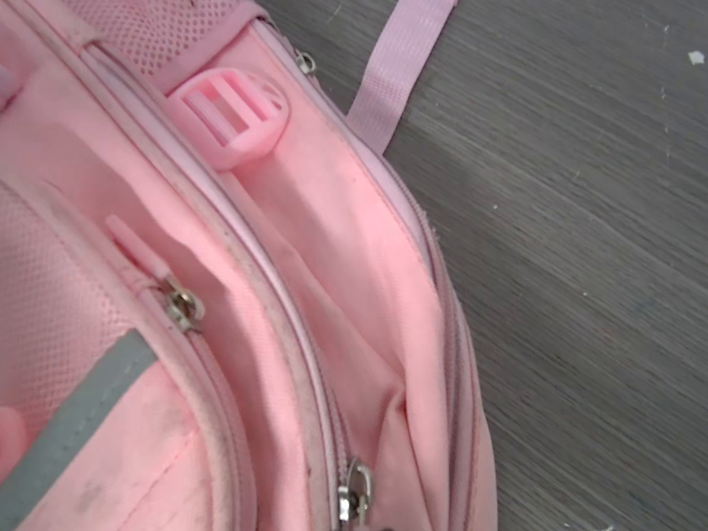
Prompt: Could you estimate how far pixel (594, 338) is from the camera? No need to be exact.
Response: Approx. 182 mm

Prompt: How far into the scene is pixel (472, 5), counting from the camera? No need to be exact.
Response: Approx. 237 mm

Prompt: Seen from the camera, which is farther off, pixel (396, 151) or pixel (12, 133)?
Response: Pixel (396, 151)

